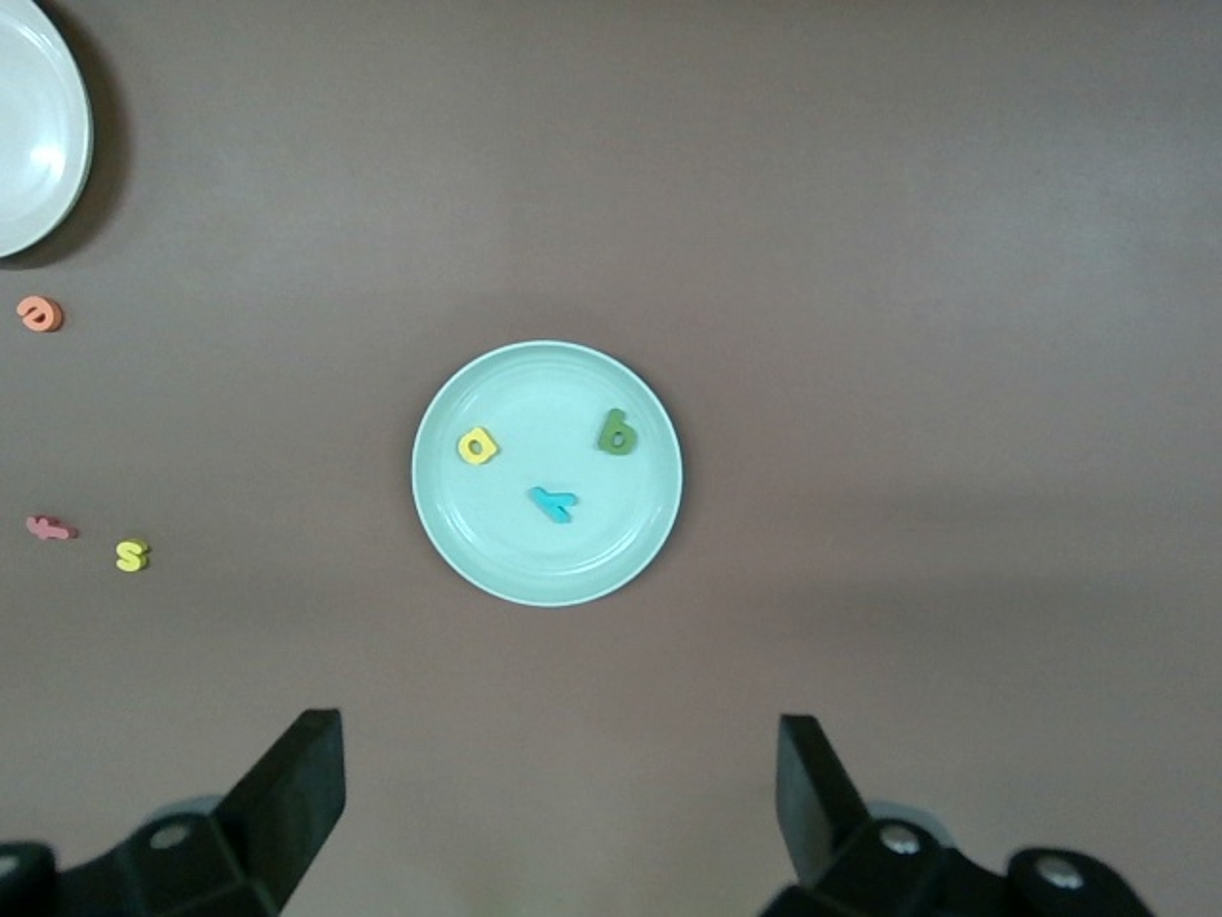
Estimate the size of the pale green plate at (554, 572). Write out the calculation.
Physical size ≈ 19.8 cm
Edge pixels: (411, 473), (682, 473)
Size in pixels = 682 - 411 = 271 px
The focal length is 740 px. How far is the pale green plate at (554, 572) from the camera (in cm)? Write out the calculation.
Depth = focal length · physical size / size in pixels = 740 · 19.8 / 271 = 54.1 cm
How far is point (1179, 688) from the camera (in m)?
0.578
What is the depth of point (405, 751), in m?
0.613
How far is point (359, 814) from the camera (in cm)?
62.5
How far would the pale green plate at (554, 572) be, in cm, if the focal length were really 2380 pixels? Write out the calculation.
Depth = focal length · physical size / size in pixels = 2380 · 19.8 / 271 = 173.9 cm
